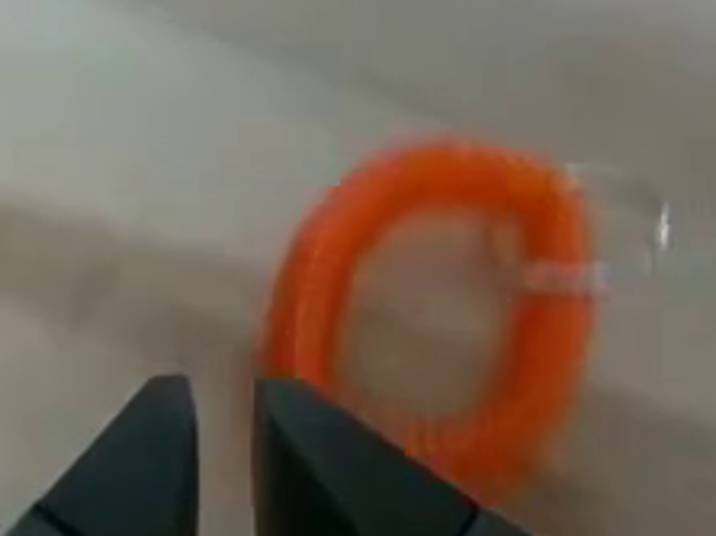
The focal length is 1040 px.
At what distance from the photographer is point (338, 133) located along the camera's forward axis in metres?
0.170

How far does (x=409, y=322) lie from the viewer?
16.0cm

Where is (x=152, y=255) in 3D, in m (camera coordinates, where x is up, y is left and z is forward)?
(0.002, 0.031, 0.157)

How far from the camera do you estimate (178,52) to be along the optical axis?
17.1cm

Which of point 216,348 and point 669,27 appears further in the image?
point 669,27

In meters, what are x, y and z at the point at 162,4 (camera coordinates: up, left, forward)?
(0.045, 0.033, 0.174)

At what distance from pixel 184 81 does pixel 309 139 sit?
0.074 feet

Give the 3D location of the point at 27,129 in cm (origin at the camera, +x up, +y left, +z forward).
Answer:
(2.2, 5.3, 16.2)

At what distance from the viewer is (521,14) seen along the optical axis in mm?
184

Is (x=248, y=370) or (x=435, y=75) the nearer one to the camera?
(x=248, y=370)

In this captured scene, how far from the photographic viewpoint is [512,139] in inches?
6.86

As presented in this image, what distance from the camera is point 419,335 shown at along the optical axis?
0.159 m

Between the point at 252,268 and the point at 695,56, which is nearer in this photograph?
the point at 252,268

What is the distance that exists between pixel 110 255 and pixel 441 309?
1.97 inches

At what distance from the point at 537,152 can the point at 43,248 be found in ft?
0.259

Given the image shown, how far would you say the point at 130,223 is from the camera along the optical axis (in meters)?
0.159

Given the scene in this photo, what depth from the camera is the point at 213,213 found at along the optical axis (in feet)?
0.530

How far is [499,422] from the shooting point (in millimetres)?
150

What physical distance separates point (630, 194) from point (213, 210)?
6.5cm

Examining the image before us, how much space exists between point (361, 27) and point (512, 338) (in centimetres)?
5.8

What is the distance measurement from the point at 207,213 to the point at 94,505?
9.1cm
